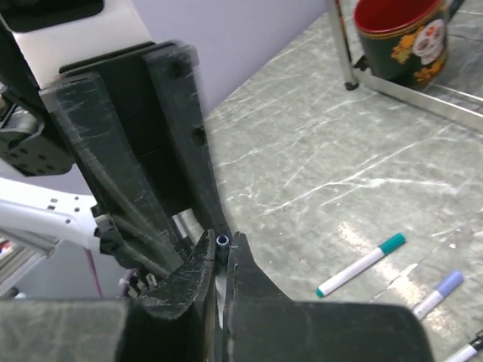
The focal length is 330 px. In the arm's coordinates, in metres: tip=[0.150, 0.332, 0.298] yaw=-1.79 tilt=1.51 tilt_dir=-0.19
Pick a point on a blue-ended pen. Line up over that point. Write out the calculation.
Blue-ended pen: pixel (452, 281)
Where the gripper would land: (363, 354)
Offset right in the picture ~ 0.104 m
Offset up in the picture ~ 0.058 m
Picture right, in the arm's axes = (cos(yaw), sin(yaw)) = (cos(-1.79), sin(-1.79)) = (-0.217, -0.976)
Picture up, in the arm's axes = (-sin(yaw), cos(yaw)) = (0.976, -0.217)
Move = offset right * picture right + offset up * picture up = 0.104 * (-0.217, -0.976) + 0.058 * (0.976, -0.217) = (0.034, -0.114) m
Target = tip + move = (0.150, 0.332) + (0.034, -0.114) = (0.184, 0.218) m
Distance to move = sqrt(0.034**2 + (-0.114)**2) = 0.119 m
Lined up before the move (within 0.02 m)? 0.119 >= 0.02, so no
